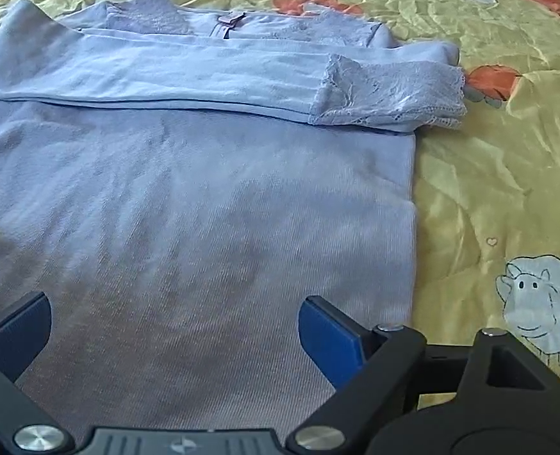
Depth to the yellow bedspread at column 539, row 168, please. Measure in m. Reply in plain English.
Depth: 0.275 metres.
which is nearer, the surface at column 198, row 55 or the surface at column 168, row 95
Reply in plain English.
The surface at column 168, row 95, I think.
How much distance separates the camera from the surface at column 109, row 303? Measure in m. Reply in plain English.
The surface at column 109, row 303 sits about 0.180 metres away.
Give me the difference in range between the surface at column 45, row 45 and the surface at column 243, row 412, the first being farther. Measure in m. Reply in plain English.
By about 0.186 metres.
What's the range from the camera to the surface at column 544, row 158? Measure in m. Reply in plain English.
0.286 metres from the camera.
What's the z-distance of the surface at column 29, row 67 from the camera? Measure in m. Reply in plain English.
Depth: 0.317 metres.
